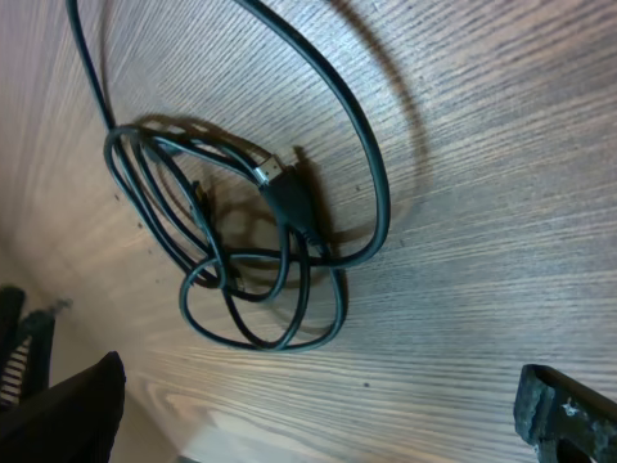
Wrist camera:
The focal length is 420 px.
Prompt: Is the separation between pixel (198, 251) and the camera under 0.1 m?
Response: no

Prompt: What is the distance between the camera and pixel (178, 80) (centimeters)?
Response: 23 cm

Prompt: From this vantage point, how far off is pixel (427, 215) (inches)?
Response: 7 in

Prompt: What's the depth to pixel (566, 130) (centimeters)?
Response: 13 cm

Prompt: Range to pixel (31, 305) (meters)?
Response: 0.74 m

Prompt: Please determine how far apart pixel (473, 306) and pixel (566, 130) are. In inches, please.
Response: 4 in

